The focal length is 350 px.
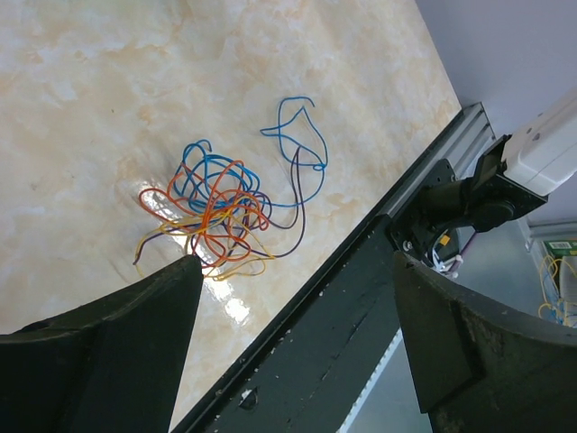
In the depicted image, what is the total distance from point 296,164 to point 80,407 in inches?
12.55

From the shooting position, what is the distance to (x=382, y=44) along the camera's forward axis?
0.501 m

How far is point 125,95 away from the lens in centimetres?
27.3

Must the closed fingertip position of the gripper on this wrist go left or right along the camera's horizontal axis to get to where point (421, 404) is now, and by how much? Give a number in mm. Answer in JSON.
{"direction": "right", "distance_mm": 41}

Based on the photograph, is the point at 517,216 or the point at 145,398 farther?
the point at 517,216

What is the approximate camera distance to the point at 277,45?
37.6 cm

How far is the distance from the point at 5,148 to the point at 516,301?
2.476ft

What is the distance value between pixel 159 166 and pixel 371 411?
0.336 metres

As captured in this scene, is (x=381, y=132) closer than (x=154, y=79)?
No

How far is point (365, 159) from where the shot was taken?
44.2 cm

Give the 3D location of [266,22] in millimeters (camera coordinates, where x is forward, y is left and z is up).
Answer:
(371, 28, 207)

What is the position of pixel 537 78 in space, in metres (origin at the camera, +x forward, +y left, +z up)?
(0.595, -0.418, 0.237)

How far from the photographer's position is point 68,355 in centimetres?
6.3

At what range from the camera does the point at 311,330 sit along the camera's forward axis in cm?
35.0

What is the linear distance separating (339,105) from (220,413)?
0.345m

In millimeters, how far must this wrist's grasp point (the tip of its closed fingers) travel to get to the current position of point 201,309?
168

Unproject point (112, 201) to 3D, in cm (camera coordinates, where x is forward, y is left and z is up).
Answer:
(25.7, 13.3, 1.1)

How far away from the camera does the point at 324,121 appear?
40.5cm

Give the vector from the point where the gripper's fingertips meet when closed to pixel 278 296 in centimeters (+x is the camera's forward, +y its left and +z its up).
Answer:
(18.5, 1.5, -5.6)

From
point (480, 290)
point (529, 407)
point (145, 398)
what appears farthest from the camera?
point (480, 290)

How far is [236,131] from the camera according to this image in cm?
33.1

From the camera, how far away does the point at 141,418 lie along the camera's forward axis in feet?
0.304

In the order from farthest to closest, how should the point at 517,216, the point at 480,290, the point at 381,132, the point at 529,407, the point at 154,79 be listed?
the point at 480,290 → the point at 381,132 → the point at 517,216 → the point at 154,79 → the point at 529,407

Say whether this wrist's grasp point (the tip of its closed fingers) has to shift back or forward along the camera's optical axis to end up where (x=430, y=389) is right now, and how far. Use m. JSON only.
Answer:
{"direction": "back", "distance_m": 0.044}

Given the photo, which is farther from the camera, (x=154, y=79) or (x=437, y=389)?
(x=154, y=79)

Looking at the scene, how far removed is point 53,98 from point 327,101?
10.78 inches

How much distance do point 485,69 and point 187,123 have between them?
58.0 cm
